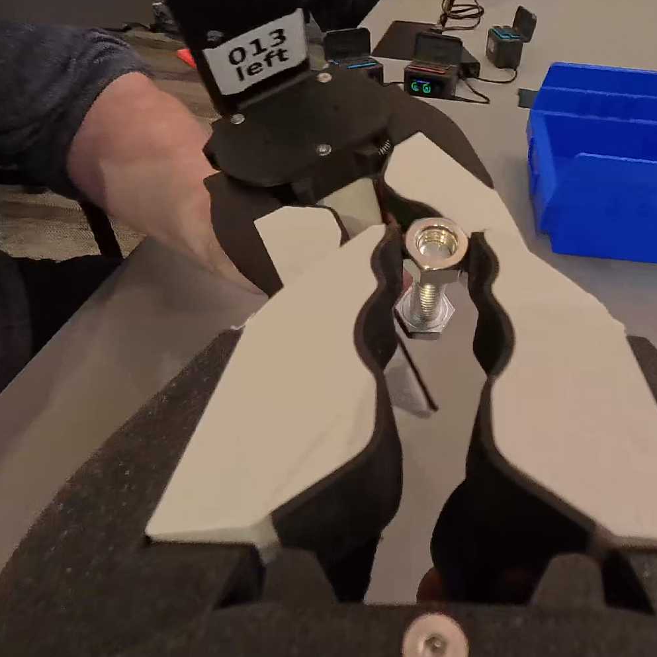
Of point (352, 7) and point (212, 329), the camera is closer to point (212, 329).
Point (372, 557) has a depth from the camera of twenty-eight centimetres.
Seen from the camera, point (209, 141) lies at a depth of twenty-two centimetres.
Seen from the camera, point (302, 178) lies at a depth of twenty centimetres.
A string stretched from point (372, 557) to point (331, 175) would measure nineteen centimetres.
